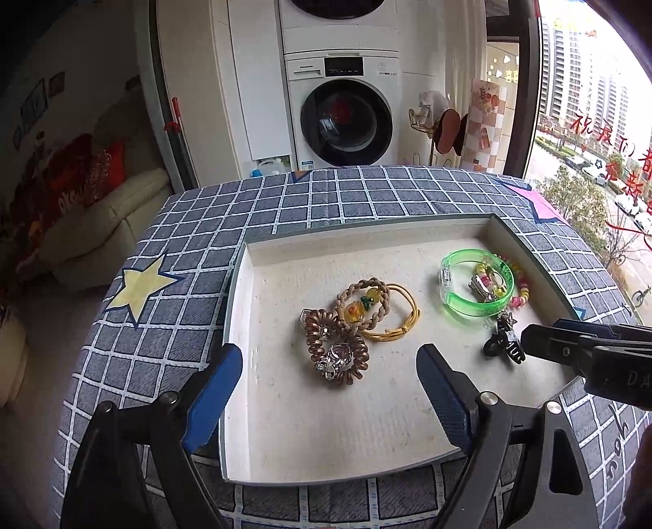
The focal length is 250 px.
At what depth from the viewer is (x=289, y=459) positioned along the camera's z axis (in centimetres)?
13.0

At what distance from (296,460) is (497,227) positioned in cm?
30.5

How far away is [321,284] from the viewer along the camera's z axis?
9.17 inches

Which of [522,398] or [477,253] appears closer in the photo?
[522,398]

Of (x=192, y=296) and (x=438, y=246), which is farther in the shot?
(x=438, y=246)

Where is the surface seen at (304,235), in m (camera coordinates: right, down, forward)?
(-0.024, -0.042, 0.243)

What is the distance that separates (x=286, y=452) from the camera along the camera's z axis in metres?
0.13

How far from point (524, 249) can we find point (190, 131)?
1.17 meters

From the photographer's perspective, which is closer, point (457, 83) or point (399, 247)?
point (399, 247)

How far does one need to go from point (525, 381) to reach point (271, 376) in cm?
20.2

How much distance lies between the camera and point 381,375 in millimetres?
167

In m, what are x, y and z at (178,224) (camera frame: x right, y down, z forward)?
(-0.242, -0.087, 0.347)

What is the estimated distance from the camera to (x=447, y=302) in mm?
198

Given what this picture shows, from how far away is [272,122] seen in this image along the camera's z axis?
1158mm

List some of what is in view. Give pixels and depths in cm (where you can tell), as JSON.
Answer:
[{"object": "tray", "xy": [241, 285], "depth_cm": 21.2}, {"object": "coil tie", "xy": [334, 350]}]

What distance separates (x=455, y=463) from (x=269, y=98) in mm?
1478

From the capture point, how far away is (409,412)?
145 mm

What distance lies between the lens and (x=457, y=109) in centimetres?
100.4
